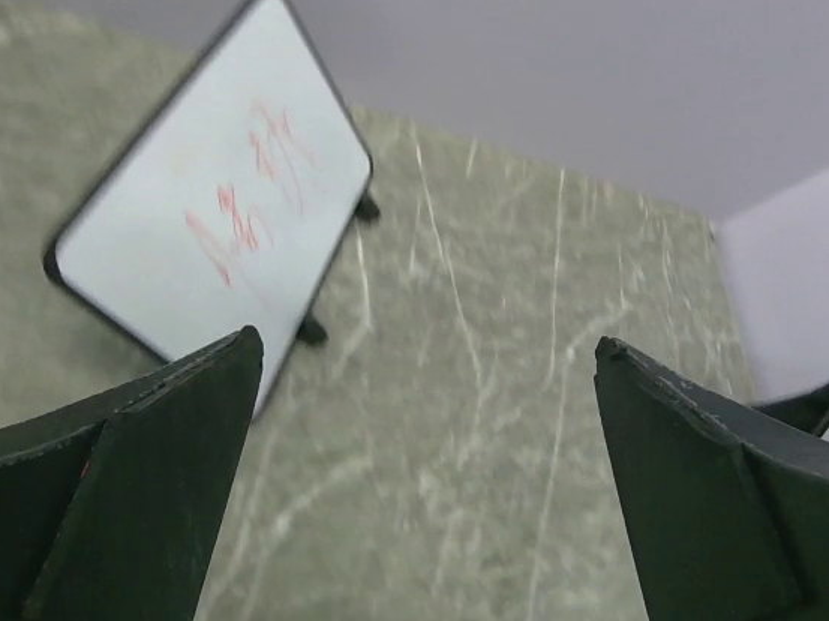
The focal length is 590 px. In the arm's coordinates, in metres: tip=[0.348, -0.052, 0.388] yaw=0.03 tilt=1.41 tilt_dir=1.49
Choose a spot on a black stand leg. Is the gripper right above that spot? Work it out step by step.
Black stand leg: at (312, 333)
Going straight down, the gripper lands at: (171, 504)
Offset right in the picture ≈ 0.081 m
Offset up in the picture ≈ 0.147 m
Picture right, in the arm's axes = (cos(yaw), sin(yaw)) = (cos(0.03), sin(0.03)) = (1.000, 0.030)
Picture up, in the arm's axes = (-sin(yaw), cos(yaw)) = (-0.030, 1.000)
Move = offset right × picture right + offset up × picture up = 0.081 × (1.000, 0.030) + 0.147 × (-0.030, 1.000) = (0.077, 0.149) m
Target = tip + move = (0.348, -0.052) + (0.077, 0.149) = (0.425, 0.097) m
Length of the move = √(0.077² + 0.149²) = 0.168 m
Lined up (within 0.02 m)? 0.168 ≥ 0.02, so no
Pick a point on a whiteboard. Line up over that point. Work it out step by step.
Whiteboard: at (209, 233)
Going straight down, the gripper lands at: (171, 504)
Offset right in the picture ≈ -0.029 m (as if seen from straight overhead; perspective puts the point's pixel right of the landing spot)
Offset up in the picture ≈ 0.168 m
Picture right, in the arm's axes = (cos(yaw), sin(yaw)) = (cos(0.03), sin(0.03)) = (1.000, 0.030)
Picture up, in the arm's axes = (-sin(yaw), cos(yaw)) = (-0.030, 1.000)
Move = offset right × picture right + offset up × picture up = -0.029 × (1.000, 0.030) + 0.168 × (-0.030, 1.000) = (-0.034, 0.167) m
Target = tip + move = (0.348, -0.052) + (-0.034, 0.167) = (0.314, 0.115) m
Length of the move = √((-0.034)² + 0.167²) = 0.170 m
Lined up to begin with (within 0.02 m)? 0.170 ≥ 0.02, so no
